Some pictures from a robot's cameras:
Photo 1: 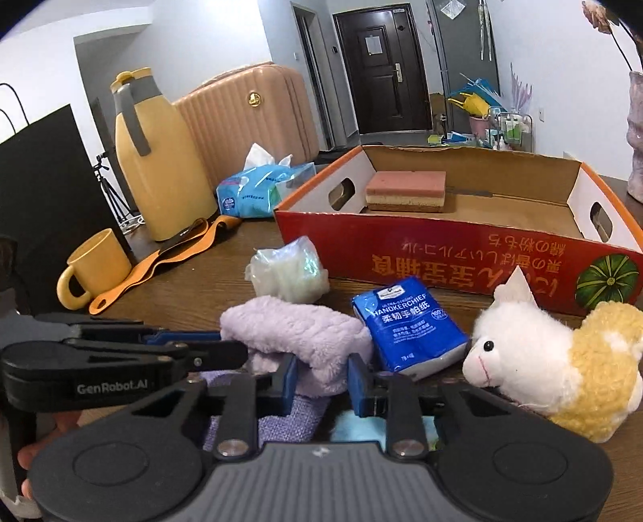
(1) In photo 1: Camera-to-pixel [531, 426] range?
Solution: The camera is 5 centimeters from pixel [531, 426].
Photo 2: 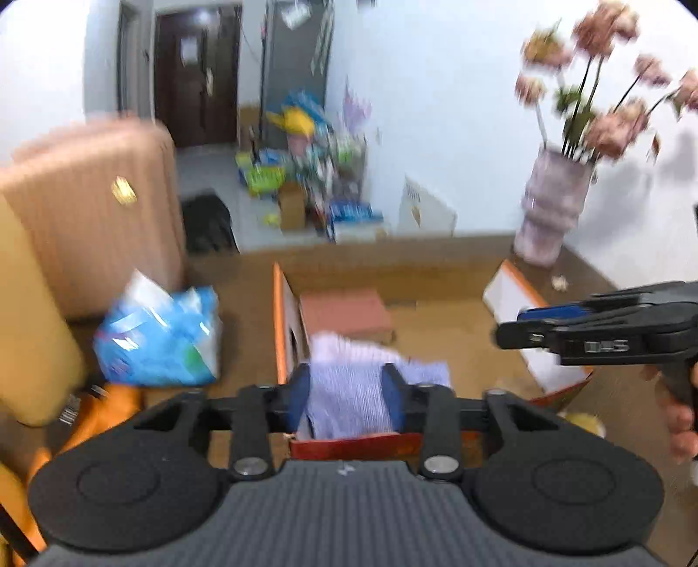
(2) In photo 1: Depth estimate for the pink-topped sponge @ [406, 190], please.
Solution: About 34 centimeters.
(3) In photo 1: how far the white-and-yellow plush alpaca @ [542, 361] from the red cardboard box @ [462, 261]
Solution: About 10 centimeters.
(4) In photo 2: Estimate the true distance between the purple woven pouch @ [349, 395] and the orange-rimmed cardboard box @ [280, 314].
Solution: roughly 10 centimeters
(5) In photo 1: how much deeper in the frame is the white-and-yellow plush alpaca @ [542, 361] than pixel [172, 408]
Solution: Estimated 4 centimeters.
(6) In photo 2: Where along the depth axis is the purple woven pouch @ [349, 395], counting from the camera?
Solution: 28 centimeters or so.
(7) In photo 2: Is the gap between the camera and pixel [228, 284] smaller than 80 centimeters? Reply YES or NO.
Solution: YES
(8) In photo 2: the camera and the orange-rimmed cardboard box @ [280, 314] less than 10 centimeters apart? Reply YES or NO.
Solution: NO
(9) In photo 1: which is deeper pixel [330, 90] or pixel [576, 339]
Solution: Pixel [330, 90] is deeper.
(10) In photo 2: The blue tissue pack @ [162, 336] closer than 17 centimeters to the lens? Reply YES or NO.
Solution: NO
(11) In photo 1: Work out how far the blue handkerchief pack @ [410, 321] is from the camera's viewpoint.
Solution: That's 19 centimeters.
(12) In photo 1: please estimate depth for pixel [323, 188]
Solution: Roughly 32 centimeters from the viewpoint.
